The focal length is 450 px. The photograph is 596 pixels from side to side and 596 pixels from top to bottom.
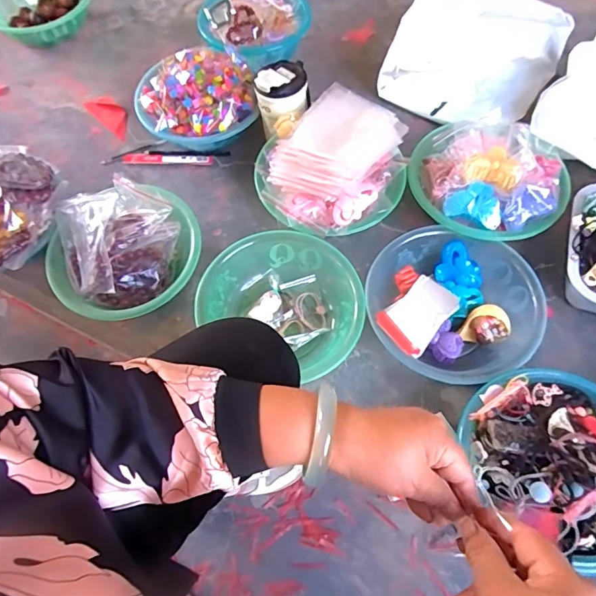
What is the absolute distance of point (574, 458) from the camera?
1.590 ft

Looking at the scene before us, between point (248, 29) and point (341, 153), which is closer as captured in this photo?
point (341, 153)

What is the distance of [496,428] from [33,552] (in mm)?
478

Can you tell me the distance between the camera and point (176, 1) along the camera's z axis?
1.148 metres

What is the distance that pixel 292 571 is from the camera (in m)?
0.714

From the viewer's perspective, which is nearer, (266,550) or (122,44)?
(266,550)

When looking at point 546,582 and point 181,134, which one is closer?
point 546,582

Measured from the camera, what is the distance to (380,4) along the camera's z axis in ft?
3.496

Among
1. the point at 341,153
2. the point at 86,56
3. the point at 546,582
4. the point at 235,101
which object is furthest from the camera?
the point at 86,56

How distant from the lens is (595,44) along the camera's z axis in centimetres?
81.1

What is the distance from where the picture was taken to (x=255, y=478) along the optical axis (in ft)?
2.374

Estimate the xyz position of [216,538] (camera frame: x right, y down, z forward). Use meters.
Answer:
(-0.139, 0.407, 0.734)

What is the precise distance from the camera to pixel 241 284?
0.715 meters

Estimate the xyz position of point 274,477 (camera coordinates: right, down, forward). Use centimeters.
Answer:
(-4.0, 29.9, 73.0)

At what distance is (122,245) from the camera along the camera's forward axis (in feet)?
2.285

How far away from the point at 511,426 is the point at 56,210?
73.8 centimetres

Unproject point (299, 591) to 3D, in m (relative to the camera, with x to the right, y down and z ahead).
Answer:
(0.001, 0.470, 0.699)

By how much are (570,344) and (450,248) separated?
0.761 ft

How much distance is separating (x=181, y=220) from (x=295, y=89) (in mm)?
287

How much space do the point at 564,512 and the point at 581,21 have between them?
108.2 centimetres

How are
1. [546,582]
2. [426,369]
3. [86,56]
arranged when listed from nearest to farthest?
[546,582] < [426,369] < [86,56]

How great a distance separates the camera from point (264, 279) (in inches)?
28.31

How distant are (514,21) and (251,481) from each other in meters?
0.968
